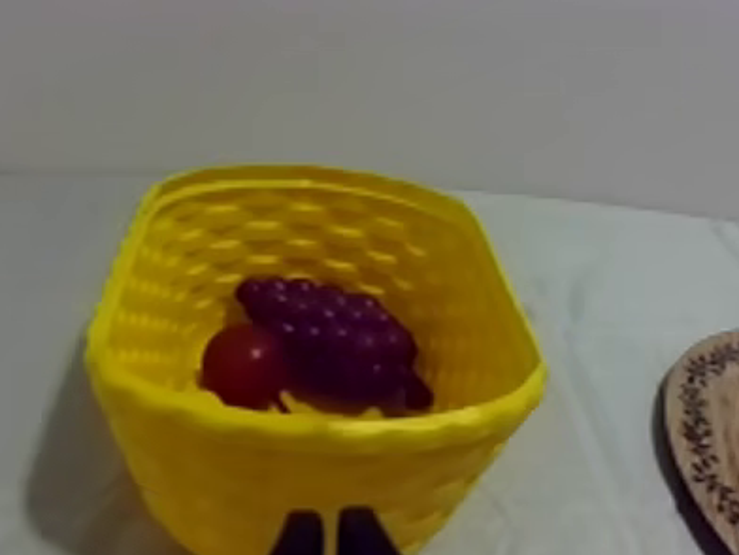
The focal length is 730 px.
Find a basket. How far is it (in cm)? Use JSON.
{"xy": [246, 472], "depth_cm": 26.2}
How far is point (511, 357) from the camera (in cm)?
31.6
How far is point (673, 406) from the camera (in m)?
0.413
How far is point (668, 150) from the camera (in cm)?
64.2
